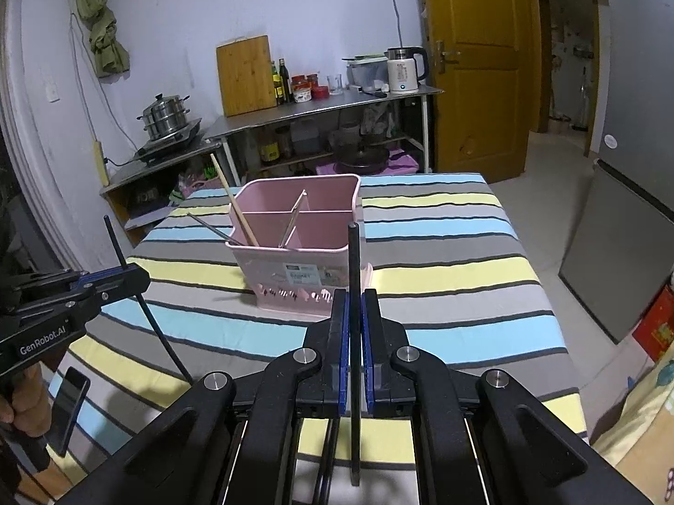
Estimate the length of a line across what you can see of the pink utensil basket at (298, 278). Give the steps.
True size ≈ 16.5 cm
Opposite edges: (294, 177), (301, 312)
Size in pixels = √((301 - 294)² + (312 - 177)²) = 135 px
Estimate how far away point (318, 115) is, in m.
1.58
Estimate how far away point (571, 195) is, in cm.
164.7
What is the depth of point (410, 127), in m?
1.65
